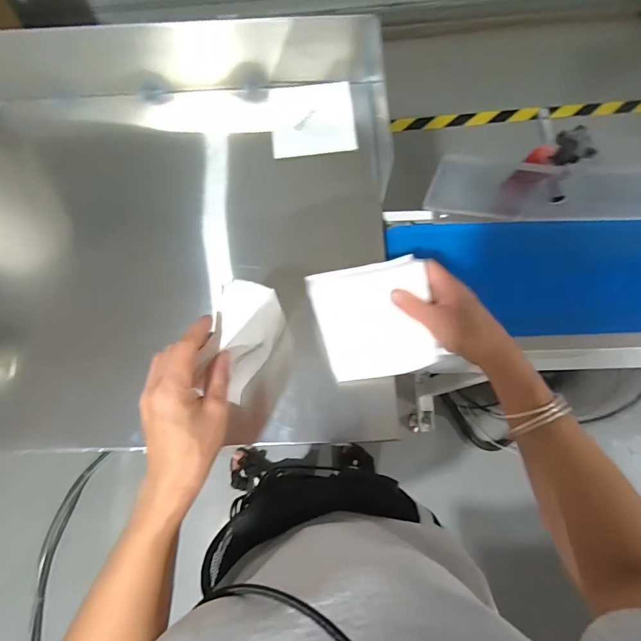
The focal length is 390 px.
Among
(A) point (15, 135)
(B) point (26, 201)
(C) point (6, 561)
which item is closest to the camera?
(A) point (15, 135)

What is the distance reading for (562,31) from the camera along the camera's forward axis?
1.917m

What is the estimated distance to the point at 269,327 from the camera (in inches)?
16.80

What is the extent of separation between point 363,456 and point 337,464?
0.112 meters

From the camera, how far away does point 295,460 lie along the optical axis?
127.9cm

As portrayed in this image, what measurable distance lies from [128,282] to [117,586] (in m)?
0.559

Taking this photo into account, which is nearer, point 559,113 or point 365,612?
point 365,612

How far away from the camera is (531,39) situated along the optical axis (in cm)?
197.7

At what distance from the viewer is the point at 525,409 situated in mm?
361

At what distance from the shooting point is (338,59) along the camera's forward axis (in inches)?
21.75

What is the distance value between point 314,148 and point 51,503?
170.9 cm

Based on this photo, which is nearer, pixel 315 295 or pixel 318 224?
pixel 315 295

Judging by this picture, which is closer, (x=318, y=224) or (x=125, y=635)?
(x=125, y=635)

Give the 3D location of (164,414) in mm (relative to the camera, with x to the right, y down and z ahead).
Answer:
(-118, 71, 297)

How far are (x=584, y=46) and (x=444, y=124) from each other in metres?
1.014

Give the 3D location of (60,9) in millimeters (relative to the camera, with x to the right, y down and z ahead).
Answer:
(-1031, -1229, 1553)

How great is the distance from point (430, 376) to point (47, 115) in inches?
41.31

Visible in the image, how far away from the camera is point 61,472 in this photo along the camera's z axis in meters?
1.551

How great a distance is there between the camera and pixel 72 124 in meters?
0.602

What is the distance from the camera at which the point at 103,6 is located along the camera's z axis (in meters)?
1.612

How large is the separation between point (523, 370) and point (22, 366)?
2.228ft

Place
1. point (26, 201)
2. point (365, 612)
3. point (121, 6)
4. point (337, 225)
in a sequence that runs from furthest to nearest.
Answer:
point (121, 6)
point (26, 201)
point (337, 225)
point (365, 612)

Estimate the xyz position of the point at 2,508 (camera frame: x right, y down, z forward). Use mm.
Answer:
(-1131, 668, 1395)
